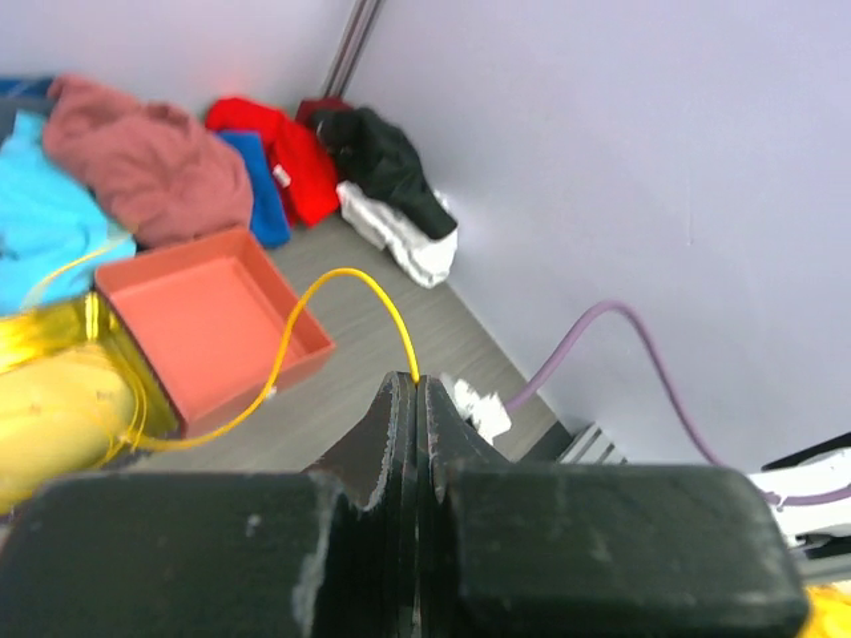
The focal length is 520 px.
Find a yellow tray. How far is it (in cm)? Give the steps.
Pixel: (55, 432)
Edges: (16, 315), (89, 466)
Span in pixels = √((89 - 16)² + (466 - 315)²) = 168 px
True span ≈ 15.5 cm
Depth = focal length × true span / span in pixels = 520 × 15.5 / 168 = 48.0 cm
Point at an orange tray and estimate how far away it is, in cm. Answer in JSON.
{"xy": [205, 305], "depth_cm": 63.1}
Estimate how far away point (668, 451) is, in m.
0.785
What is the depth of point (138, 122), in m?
0.572
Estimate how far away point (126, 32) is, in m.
0.621
